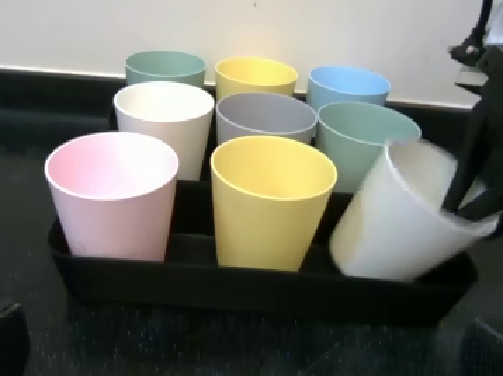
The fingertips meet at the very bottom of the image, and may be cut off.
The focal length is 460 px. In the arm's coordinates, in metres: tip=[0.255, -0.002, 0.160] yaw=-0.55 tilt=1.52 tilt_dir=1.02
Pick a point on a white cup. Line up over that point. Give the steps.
White cup: pixel (406, 211)
Where the gripper would land: below the picture
Offset right in the picture ~ 0.098 m
Offset up in the picture ~ 0.156 m
Picture right, in the arm's axes = (cos(yaw), sin(yaw)) = (cos(-0.55), sin(-0.55)) = (0.853, -0.523)
Picture up, in the arm's axes = (-sin(yaw), cos(yaw)) = (0.523, 0.853)
Move = offset right * picture right + offset up * picture up = 0.098 * (0.853, -0.523) + 0.156 * (0.523, 0.853) = (0.165, 0.082) m
Goal = tip + move = (0.255, -0.002) + (0.165, 0.082) = (0.420, 0.080) m
Distance to move = sqrt(0.165**2 + 0.082**2) = 0.184 m
Lined up before the move (within 0.02 m)? 0.184 >= 0.02, so no
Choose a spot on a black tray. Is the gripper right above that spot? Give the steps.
Black tray: pixel (243, 288)
Where the gripper would land: below the picture
Offset right in the picture ~ 0.014 m
Offset up in the picture ~ 0.149 m
Picture right, in the arm's axes = (cos(yaw), sin(yaw)) = (cos(-0.55), sin(-0.55)) = (0.853, -0.523)
Picture up, in the arm's axes = (-sin(yaw), cos(yaw)) = (0.523, 0.853)
Move = offset right * picture right + offset up * picture up = 0.014 * (0.853, -0.523) + 0.149 * (0.523, 0.853) = (0.090, 0.120) m
Goal = tip + move = (0.255, -0.002) + (0.090, 0.120) = (0.345, 0.118) m
Distance to move = sqrt(0.090**2 + 0.120**2) = 0.150 m
Lined up (within 0.02 m)? 0.150 >= 0.02, so no
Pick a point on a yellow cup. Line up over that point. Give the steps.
Yellow cup: pixel (270, 204)
Where the gripper would land: below the picture
Offset right in the picture ~ 0.022 m
Offset up in the picture ~ 0.152 m
Picture right, in the arm's axes = (cos(yaw), sin(yaw)) = (cos(-0.55), sin(-0.55)) = (0.853, -0.523)
Picture up, in the arm's axes = (-sin(yaw), cos(yaw)) = (0.523, 0.853)
Move = offset right * picture right + offset up * picture up = 0.022 * (0.853, -0.523) + 0.152 * (0.523, 0.853) = (0.098, 0.118) m
Goal = tip + move = (0.255, -0.002) + (0.098, 0.118) = (0.353, 0.116) m
Distance to move = sqrt(0.098**2 + 0.118**2) = 0.153 m
Lined up before the move (within 0.02 m)? 0.153 >= 0.02, so no
